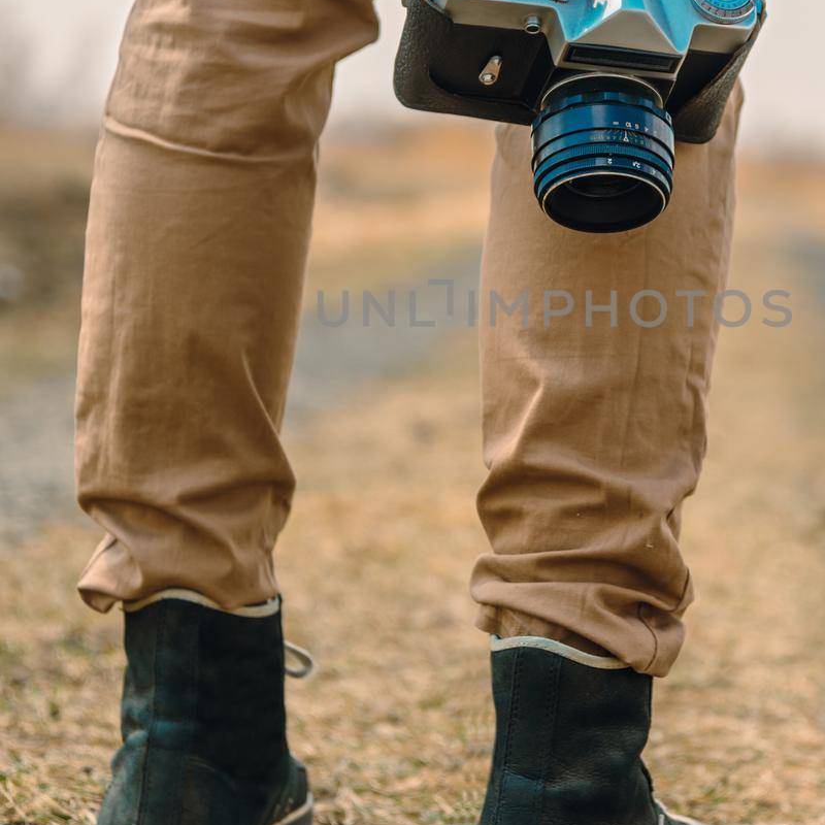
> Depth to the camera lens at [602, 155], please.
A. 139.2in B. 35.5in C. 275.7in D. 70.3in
B. 35.5in
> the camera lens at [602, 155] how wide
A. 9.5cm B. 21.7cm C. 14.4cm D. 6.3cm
D. 6.3cm
